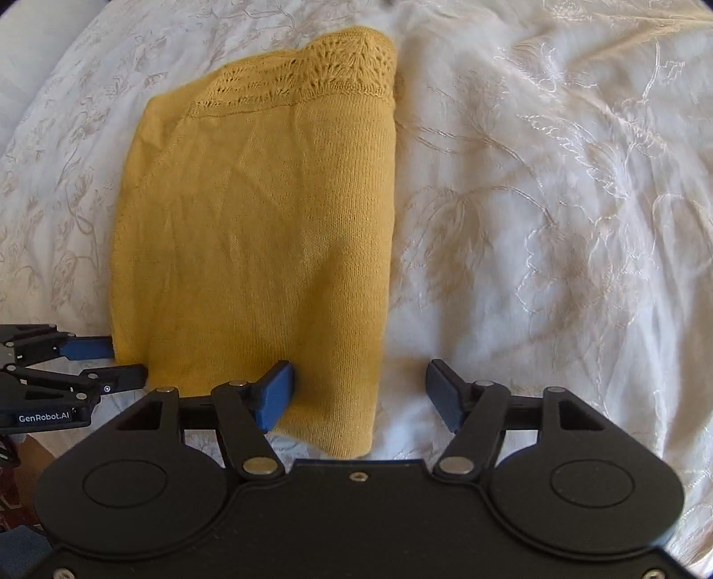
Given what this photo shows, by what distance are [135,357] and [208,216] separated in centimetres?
11.0

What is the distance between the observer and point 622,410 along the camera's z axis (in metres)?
0.116

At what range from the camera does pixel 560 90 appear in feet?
0.503

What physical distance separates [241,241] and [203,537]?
0.136 meters

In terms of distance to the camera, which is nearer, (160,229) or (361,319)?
(361,319)

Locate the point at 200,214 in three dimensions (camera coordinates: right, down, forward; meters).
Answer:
(-0.088, -0.044, 0.163)

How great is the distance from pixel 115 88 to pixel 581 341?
1.783ft

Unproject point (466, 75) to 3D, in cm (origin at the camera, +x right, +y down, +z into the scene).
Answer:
(6.5, -13.5, 16.5)

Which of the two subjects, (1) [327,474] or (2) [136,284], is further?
(2) [136,284]

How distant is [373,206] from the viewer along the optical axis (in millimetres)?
139

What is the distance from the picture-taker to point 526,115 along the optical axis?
152 mm

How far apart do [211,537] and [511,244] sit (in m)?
0.148

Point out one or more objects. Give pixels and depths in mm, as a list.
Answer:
- bedspread [557, 223]: 134 mm
- sweater [259, 232]: 149 mm

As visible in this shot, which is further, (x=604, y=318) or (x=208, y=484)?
(x=604, y=318)

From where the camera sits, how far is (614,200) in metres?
0.133

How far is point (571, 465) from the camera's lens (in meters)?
0.049

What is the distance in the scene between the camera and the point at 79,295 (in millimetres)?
209

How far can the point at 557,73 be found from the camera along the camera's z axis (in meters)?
0.157
